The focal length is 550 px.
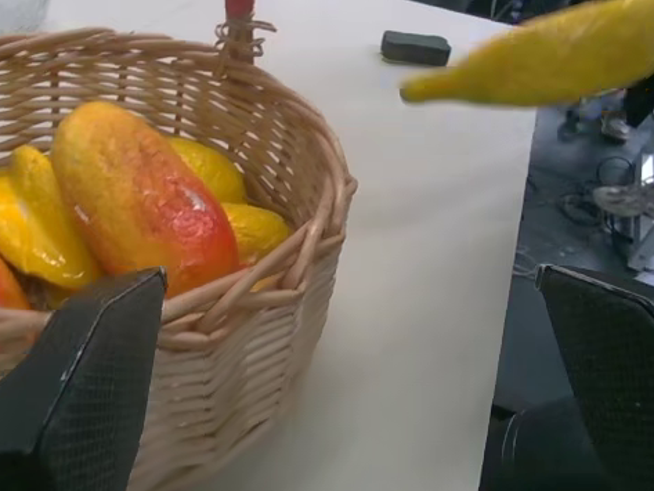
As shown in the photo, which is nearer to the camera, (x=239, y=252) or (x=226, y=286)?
(x=226, y=286)

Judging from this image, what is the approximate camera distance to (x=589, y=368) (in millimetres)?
88

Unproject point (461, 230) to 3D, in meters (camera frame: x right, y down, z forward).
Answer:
(0.090, -0.010, 0.375)

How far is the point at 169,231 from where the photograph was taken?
19.5cm

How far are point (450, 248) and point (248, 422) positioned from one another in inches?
7.98

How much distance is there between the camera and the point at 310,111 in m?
0.238

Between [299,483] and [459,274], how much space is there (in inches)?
6.66

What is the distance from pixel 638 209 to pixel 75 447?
166.9cm

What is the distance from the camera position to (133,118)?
228mm

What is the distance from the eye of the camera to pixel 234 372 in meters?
0.168

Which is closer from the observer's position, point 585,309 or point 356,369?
point 585,309

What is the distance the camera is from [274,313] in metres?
0.163

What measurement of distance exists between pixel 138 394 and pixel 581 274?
0.247 feet

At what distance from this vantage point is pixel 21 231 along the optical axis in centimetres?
21.5

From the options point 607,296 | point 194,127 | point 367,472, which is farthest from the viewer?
point 194,127

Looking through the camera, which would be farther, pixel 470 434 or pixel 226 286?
pixel 470 434

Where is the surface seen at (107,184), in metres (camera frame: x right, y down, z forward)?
(-0.083, -0.023, 0.201)

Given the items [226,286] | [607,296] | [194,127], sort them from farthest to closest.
[194,127] → [226,286] → [607,296]

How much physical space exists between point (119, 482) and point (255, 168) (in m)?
0.227

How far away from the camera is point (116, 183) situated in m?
0.201

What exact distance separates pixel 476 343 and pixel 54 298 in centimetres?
21.3

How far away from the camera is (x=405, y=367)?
282 mm

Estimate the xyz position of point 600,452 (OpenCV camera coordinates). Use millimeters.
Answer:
(41, 31, 84)
